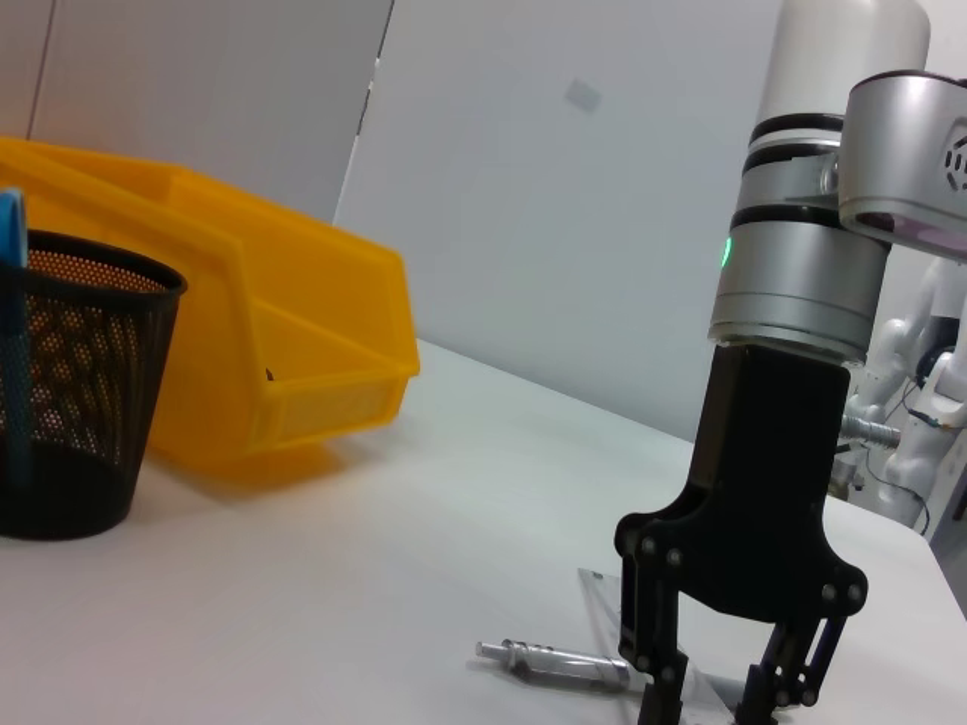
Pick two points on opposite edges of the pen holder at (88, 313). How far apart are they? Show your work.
Real span ≈ 12.7 cm
Edge pixels: (27, 536), (101, 244)
Span in pixels = √((101 − 27)² + (536 − 244)²) = 301 px
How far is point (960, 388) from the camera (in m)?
1.722
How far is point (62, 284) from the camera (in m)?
0.331
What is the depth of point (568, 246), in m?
0.844
